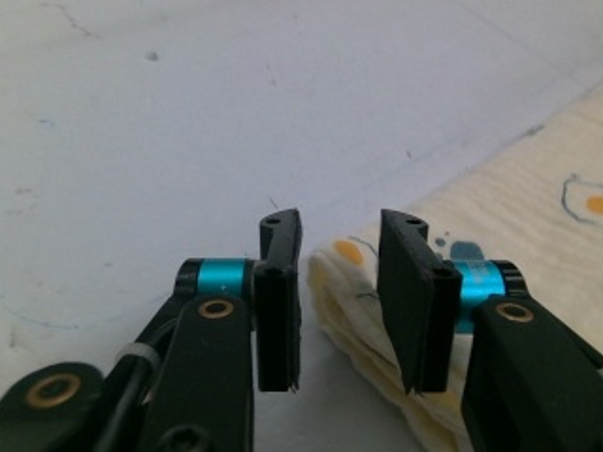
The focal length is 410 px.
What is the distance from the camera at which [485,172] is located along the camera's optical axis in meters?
0.146

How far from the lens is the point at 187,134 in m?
0.167

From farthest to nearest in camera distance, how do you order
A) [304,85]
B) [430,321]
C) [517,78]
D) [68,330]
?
[517,78], [304,85], [68,330], [430,321]

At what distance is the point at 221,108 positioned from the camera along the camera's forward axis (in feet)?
0.588

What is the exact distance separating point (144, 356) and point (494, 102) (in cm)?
20.7

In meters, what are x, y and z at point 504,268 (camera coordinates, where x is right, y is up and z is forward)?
(0.040, -0.008, 0.082)

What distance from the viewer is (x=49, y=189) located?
0.469 ft

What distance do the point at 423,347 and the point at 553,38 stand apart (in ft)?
0.884

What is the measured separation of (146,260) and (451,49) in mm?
203

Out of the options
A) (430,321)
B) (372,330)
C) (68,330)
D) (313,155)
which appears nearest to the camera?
(430,321)

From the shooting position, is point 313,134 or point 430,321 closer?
point 430,321

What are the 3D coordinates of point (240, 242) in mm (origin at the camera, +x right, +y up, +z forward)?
(-21, -6, 141)

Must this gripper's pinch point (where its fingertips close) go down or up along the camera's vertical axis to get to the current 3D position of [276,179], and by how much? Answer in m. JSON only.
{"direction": "up", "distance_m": 0.025}

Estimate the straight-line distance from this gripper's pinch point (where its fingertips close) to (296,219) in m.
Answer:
0.021

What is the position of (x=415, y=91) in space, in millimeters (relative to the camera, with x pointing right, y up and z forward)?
(57, 68, 205)

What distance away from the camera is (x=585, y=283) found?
0.111 meters

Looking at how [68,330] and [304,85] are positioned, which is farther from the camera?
[304,85]

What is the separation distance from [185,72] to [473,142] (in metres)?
0.137

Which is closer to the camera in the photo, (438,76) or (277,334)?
(277,334)

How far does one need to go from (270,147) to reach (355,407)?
10.3 cm

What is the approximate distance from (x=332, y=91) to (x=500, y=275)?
0.140 metres

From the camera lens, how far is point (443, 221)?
0.130 metres

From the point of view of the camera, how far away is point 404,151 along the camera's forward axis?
178mm

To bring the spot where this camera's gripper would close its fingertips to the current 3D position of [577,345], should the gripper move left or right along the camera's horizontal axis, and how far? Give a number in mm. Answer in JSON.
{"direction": "right", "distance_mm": 37}

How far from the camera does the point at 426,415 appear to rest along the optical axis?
97mm

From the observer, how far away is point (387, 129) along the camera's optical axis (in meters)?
0.185

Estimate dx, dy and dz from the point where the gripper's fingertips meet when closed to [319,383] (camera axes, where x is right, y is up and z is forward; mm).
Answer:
(-4, -38, 3)
